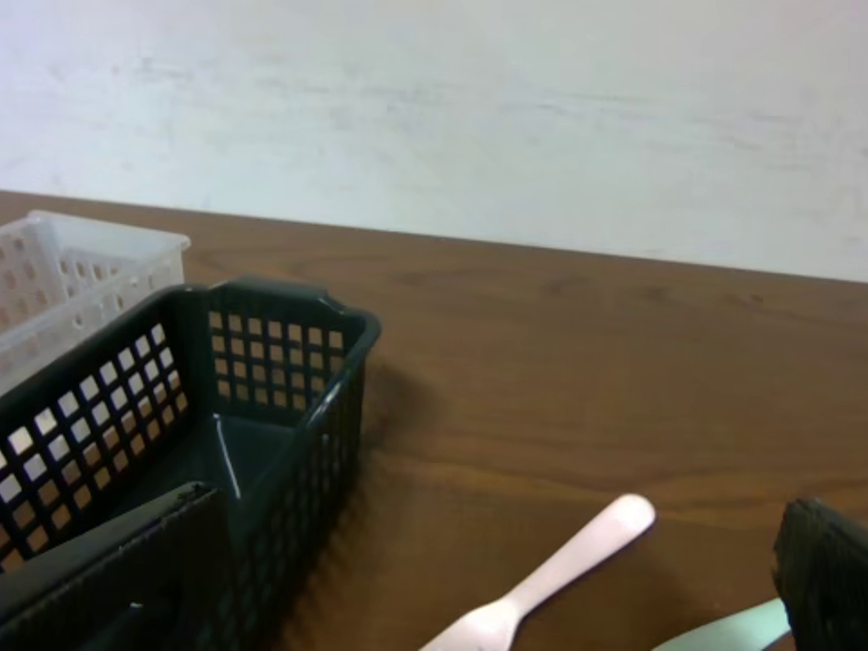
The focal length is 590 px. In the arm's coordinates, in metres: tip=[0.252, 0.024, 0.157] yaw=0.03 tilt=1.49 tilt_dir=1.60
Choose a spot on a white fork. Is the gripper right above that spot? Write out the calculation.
White fork: at (541, 586)
Going straight down, the gripper lands: below the image
Error right in the image ~ 0.022 m
Error up in the image ~ 0.113 m
Image right, in the arm's axes = (cos(yaw), sin(yaw)) = (cos(0.03), sin(0.03)) = (1.000, 0.030)
Image up, in the arm's axes = (-sin(yaw), cos(yaw)) = (-0.030, 1.000)
Move = error right * image right + error up * image up = 0.022 * (1.000, 0.030) + 0.113 * (-0.030, 1.000) = (0.019, 0.114) m
Target = tip + move = (0.252, 0.024) + (0.019, 0.114) = (0.271, 0.138) m
Length of the move = sqrt(0.019**2 + 0.114**2) = 0.116 m
Lined up (within 0.02 m)? 0.116 >= 0.02, so no
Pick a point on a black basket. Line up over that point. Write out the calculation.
Black basket: at (207, 395)
Going straight down, the gripper lands: below the image
Error right in the image ~ -0.171 m
Error up in the image ~ 0.216 m
Image right, in the arm's axes = (cos(yaw), sin(yaw)) = (cos(0.03), sin(0.03)) = (1.000, 0.030)
Image up, in the arm's axes = (-sin(yaw), cos(yaw)) = (-0.030, 1.000)
Move = error right * image right + error up * image up = -0.171 * (1.000, 0.030) + 0.216 * (-0.030, 1.000) = (-0.177, 0.211) m
Target = tip + move = (0.252, 0.024) + (-0.177, 0.211) = (0.075, 0.235) m
Length of the move = sqrt((-0.177)**2 + 0.211**2) = 0.275 m
Lined up before moving (within 0.02 m)? 0.275 >= 0.02, so no
